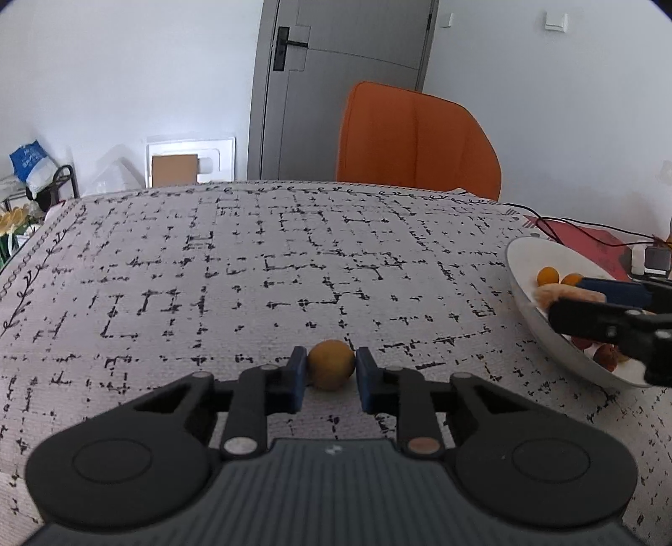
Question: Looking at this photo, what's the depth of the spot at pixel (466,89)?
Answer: The spot at pixel (466,89) sits 43.6 inches from the camera.

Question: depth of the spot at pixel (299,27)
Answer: The distance from the camera to the spot at pixel (299,27) is 43.4 inches.

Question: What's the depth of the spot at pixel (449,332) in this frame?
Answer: The distance from the camera to the spot at pixel (449,332) is 8.2 inches.

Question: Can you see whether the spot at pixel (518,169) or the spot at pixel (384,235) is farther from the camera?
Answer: Between the spot at pixel (518,169) and the spot at pixel (384,235), the one lying at greater depth is the spot at pixel (518,169).

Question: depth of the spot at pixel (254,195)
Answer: The estimated depth of the spot at pixel (254,195) from the camera is 13.7 inches.

